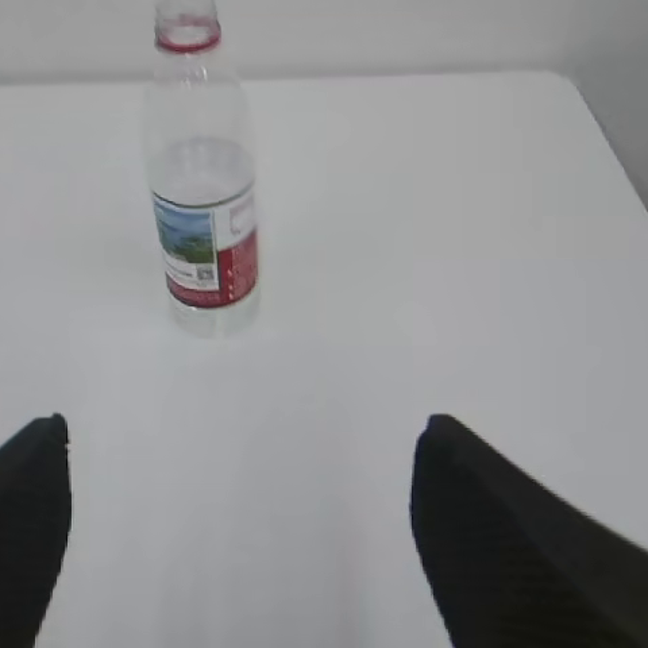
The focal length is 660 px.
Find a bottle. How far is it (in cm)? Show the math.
Position in the image: (196, 108)
Opposite edges: (147, 171), (252, 164)
Size in pixels = √((252 - 147)² + (171 - 164)²) = 105 px
Physical size ≈ 5.5 cm
Distance from the camera = focal length × physical size / size in pixels = 660 × 5.5 / 105 = 34.6 cm
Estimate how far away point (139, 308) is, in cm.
44.1
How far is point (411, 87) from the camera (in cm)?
61.1
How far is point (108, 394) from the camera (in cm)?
39.5
